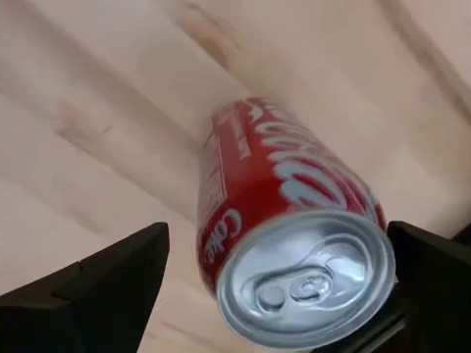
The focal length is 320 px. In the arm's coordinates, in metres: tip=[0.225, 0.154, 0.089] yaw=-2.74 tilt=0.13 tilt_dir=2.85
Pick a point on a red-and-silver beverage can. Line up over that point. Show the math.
Red-and-silver beverage can: at (296, 253)
Going straight down, the gripper lands at: (283, 232)
Offset right in the image: about -0.001 m
Offset up in the image: about 0.006 m (measured in the arm's xy plane; from this camera angle, the point appears below the landing spot)
Image right, in the arm's axes = (cos(yaw), sin(yaw)) = (cos(-2.74), sin(-2.74)) = (-0.920, -0.391)
Image up, in the arm's axes = (-sin(yaw), cos(yaw)) = (0.391, -0.920)
Move = offset right * image right + offset up * image up = -0.001 * (-0.920, -0.391) + 0.006 * (0.391, -0.920) = (0.003, -0.005) m
New position = tip + move = (0.225, 0.154) + (0.003, -0.005) = (0.228, 0.149) m
Length of the move = sqrt(0.003^2 + (-0.005)^2) = 0.006 m
Already lined up (within 0.02 m)? 0.006 < 0.02, so yes
